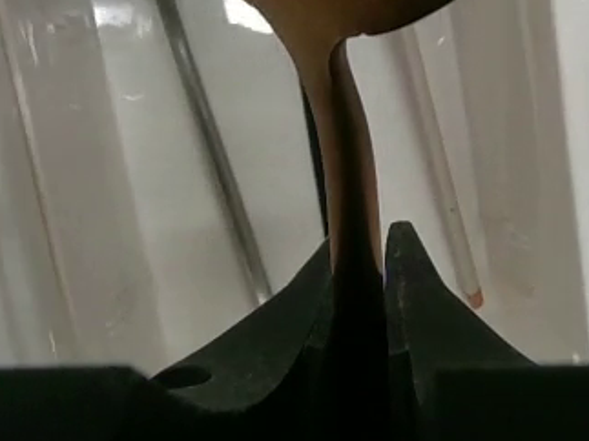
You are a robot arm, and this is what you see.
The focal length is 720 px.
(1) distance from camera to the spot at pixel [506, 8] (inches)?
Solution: About 7.6 in from the camera.
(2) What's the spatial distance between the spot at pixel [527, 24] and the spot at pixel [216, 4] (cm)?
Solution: approx 11.3 cm
